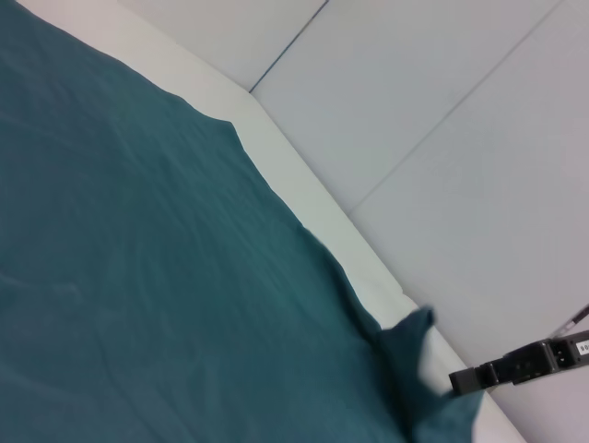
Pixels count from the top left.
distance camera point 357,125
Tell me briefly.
In camera coordinates, point 357,125 has a depth of 41.4in.
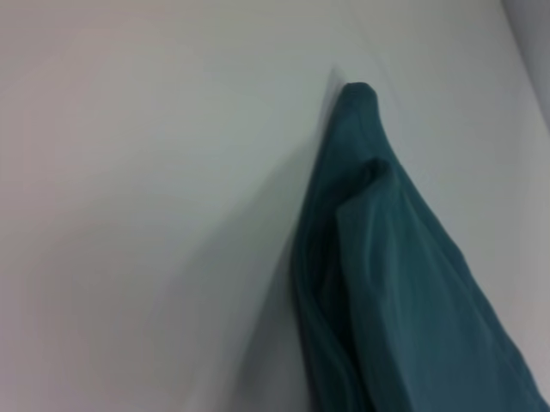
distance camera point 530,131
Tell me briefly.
In camera coordinates, point 530,131 has a depth of 30.9in.
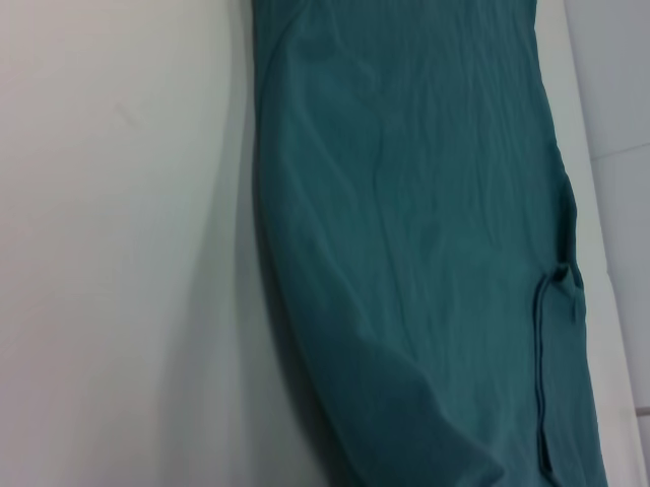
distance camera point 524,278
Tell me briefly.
In camera coordinates, point 524,278 has a depth of 18.5in.
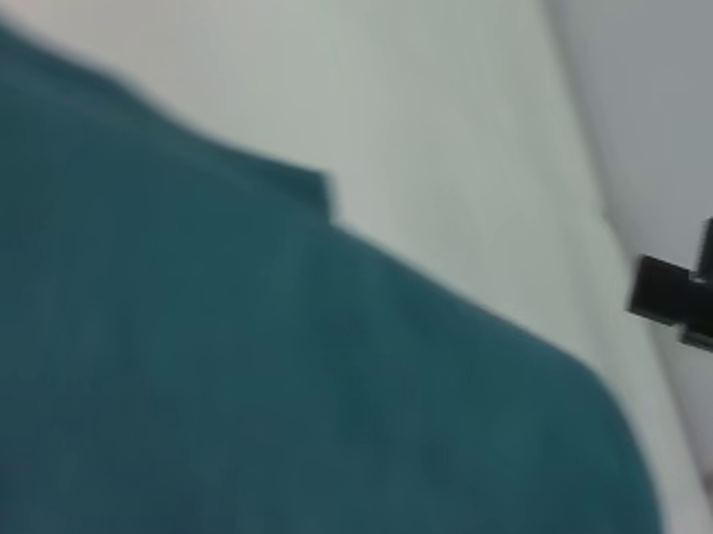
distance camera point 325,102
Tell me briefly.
In camera coordinates, point 325,102 has a depth of 20.1in.
